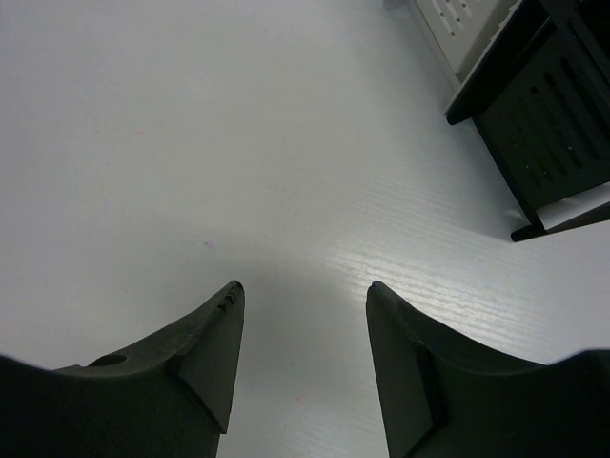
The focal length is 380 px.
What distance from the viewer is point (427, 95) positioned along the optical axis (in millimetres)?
293

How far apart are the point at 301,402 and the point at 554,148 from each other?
22.6cm

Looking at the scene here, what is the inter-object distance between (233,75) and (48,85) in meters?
0.158

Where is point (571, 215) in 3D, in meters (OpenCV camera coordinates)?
(0.158, -0.010, 0.224)

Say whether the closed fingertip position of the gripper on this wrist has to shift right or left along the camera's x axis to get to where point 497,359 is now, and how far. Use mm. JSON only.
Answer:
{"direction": "right", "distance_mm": 38}

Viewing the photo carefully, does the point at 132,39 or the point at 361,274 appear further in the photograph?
the point at 132,39

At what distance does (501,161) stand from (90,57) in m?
0.341

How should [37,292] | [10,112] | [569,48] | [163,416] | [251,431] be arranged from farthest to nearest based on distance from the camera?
[10,112]
[37,292]
[251,431]
[569,48]
[163,416]

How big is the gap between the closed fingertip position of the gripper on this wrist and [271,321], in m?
0.135

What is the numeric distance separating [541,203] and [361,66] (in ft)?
0.552

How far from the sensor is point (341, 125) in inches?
11.54

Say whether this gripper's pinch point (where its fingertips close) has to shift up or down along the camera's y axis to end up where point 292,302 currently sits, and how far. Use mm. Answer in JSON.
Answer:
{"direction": "down", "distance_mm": 29}

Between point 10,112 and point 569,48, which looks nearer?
point 569,48

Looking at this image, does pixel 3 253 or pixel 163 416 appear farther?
pixel 3 253

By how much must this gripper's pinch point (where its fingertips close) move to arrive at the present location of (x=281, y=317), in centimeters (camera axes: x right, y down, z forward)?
(-1.9, 3.9, 12.5)

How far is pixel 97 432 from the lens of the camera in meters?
0.052

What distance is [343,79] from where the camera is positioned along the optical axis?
0.299m

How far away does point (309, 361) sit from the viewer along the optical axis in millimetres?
268

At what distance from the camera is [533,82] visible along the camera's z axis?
0.197 meters

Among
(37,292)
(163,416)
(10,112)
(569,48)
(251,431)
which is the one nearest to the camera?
(163,416)

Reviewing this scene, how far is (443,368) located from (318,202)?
224mm

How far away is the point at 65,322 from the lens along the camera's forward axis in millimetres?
282

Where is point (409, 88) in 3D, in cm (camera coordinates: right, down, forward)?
(7.9, -11.3, 29.4)

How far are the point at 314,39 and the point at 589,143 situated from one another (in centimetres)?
21.5

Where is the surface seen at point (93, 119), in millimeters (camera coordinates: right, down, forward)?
(-178, -92, 305)

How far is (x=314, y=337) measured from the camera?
271 millimetres

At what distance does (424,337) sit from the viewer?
0.088 meters
